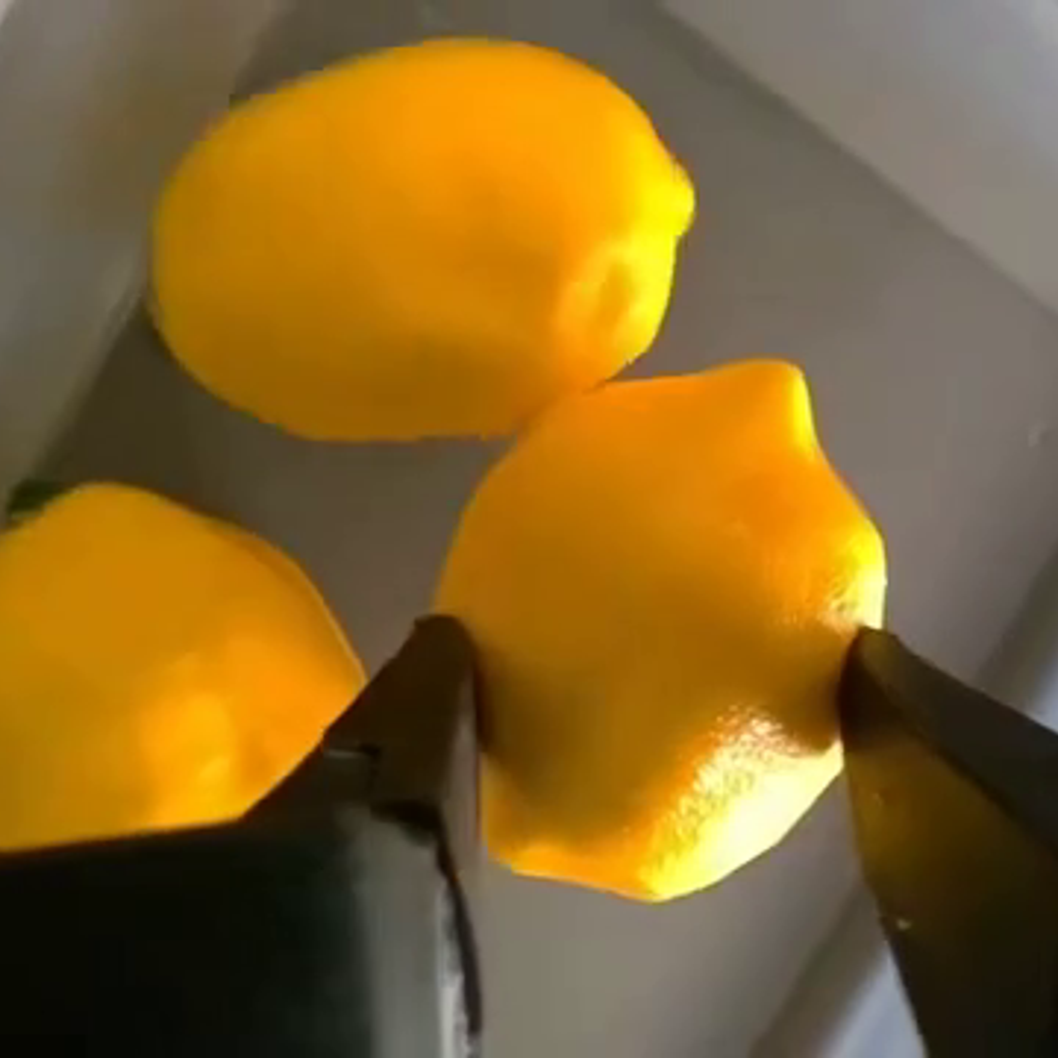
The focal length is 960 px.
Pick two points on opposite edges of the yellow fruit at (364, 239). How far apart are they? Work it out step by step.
Physical size: about 6.1 cm
Endpoints: (154, 239), (677, 239)
Apparent size = 677 - 154 = 523 px
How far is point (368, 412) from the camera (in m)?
0.116
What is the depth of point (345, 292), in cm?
10.4
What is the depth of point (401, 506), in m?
0.152
